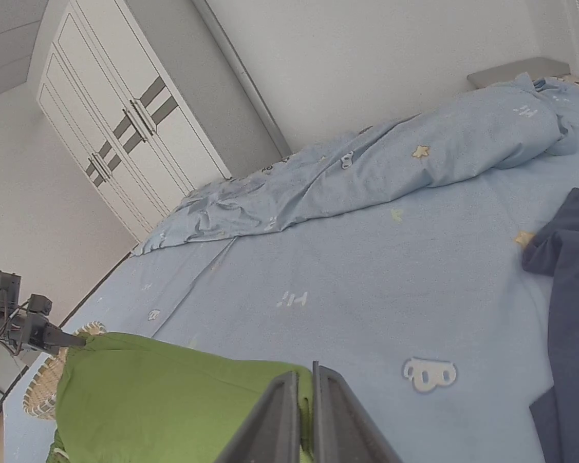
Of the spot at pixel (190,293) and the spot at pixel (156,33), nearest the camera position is the spot at pixel (190,293).
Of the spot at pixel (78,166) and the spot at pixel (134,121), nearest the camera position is the spot at pixel (134,121).
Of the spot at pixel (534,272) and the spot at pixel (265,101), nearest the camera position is the spot at pixel (534,272).
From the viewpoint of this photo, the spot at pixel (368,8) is 41.2 inches away.
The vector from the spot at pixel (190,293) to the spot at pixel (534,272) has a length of 24.5 inches.
